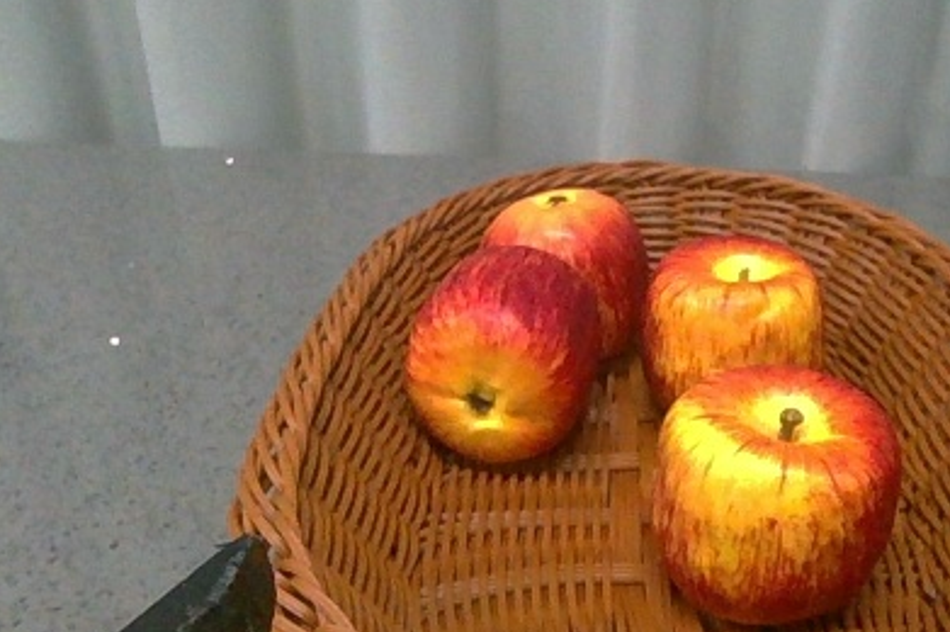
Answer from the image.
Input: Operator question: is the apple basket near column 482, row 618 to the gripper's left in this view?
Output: yep
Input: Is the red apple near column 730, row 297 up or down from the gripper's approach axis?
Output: It's down in the gripper's frame.
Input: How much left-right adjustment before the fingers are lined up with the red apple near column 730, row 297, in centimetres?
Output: My estimate is 4.4 centimetres right.
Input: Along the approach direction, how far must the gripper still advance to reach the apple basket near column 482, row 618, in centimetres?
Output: Roughly 12.5 centimetres.
